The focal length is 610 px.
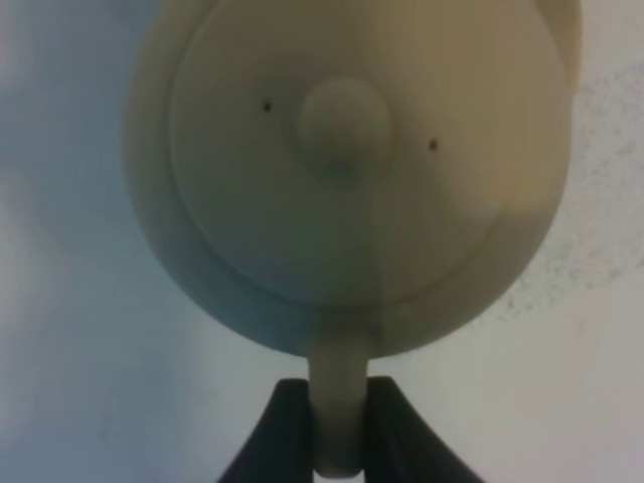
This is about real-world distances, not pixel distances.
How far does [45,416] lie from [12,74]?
0.378ft

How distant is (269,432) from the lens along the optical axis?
96 millimetres

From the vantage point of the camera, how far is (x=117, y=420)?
0.703 feet

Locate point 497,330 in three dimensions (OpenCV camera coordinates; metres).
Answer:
(0.055, 0.027, 0.198)

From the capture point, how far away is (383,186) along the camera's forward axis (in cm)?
9.8

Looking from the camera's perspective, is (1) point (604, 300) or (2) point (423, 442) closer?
(2) point (423, 442)

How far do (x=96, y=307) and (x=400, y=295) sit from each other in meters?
0.14

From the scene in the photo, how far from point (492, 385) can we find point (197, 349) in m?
0.10

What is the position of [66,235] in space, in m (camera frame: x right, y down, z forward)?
(-0.084, -0.003, 0.199)

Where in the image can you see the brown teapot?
(346, 172)

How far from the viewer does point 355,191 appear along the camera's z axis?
0.10 meters

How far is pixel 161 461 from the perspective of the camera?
0.712 feet

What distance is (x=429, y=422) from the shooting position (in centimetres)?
20.8

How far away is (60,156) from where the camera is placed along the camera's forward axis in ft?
0.63

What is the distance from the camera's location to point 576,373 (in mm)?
200

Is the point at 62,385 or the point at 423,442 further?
the point at 62,385

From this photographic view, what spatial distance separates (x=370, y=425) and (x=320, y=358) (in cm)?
1.4
